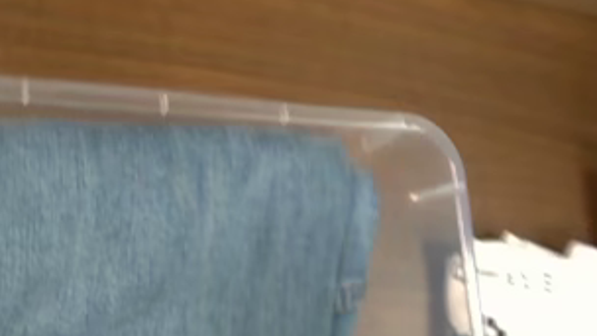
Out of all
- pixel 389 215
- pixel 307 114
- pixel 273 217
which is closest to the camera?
pixel 273 217

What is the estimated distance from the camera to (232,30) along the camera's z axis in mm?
421

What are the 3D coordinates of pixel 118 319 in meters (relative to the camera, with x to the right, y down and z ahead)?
(-0.062, 0.053, 0.214)

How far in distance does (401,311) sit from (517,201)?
140mm

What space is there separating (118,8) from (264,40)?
0.326 ft

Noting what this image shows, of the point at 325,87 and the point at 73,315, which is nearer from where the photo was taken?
the point at 73,315

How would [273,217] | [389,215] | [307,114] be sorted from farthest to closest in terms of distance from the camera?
[389,215] → [307,114] → [273,217]

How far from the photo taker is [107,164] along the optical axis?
209 mm

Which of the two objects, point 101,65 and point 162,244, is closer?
point 162,244

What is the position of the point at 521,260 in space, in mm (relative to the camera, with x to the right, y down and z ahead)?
(143, 61, 446)

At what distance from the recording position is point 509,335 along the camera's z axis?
42.2cm

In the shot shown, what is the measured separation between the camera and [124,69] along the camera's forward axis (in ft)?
1.232

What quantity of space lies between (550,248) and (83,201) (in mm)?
400

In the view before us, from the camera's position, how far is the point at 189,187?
221 millimetres

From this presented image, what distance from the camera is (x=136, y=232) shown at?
213 millimetres

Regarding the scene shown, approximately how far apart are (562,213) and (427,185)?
27.3cm

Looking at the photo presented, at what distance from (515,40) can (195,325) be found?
41.8 centimetres

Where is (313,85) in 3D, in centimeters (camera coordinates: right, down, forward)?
(0.8, -5.5, 44.2)

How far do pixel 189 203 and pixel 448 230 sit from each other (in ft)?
0.406

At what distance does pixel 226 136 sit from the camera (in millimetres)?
230

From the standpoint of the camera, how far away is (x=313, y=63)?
1.467 ft

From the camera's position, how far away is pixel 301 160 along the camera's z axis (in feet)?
0.808
